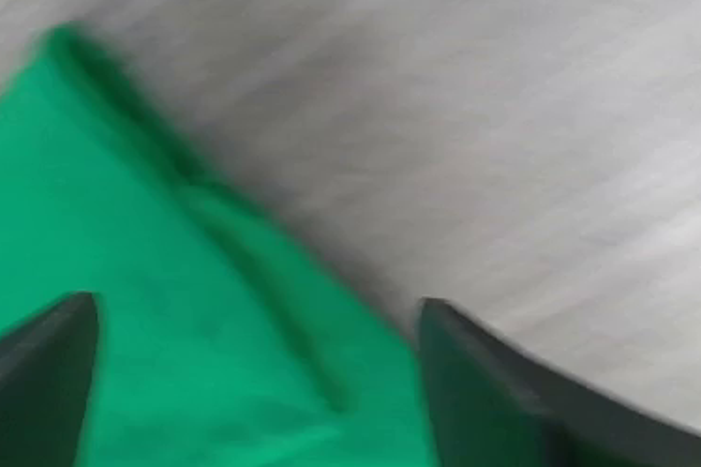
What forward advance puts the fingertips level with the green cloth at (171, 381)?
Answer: 2.1 cm
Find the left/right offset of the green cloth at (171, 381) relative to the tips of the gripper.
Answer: left 2.5 cm
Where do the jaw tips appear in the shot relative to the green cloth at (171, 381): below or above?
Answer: above
